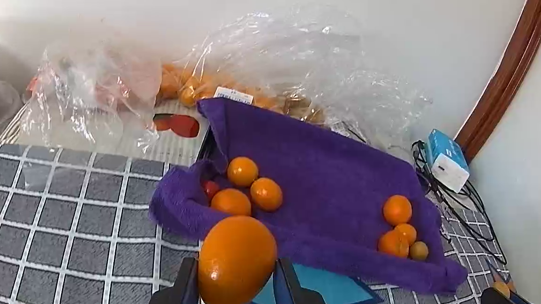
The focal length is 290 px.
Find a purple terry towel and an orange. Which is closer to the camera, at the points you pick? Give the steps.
Purple terry towel: pixel (335, 182), depth ≈ 37.8 cm
Orange: pixel (239, 249), depth ≈ 11.0 cm
Compare the depths: 11.0 < 37.8
Closer: orange
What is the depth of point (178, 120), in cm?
39.1
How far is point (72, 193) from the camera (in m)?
0.259
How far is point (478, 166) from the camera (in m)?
0.557
